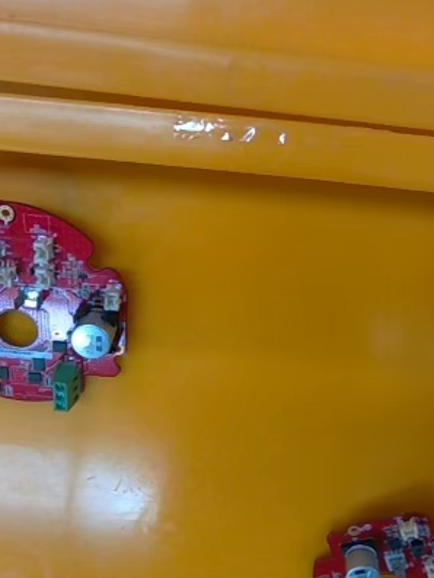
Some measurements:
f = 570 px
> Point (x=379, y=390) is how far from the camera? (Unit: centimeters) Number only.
25
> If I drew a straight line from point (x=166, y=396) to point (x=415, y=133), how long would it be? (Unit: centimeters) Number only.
15
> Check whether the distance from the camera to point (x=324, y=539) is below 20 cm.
No
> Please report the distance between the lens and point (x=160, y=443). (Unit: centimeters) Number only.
26
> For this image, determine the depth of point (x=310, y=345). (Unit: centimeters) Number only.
25
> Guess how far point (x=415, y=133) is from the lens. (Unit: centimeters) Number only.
16
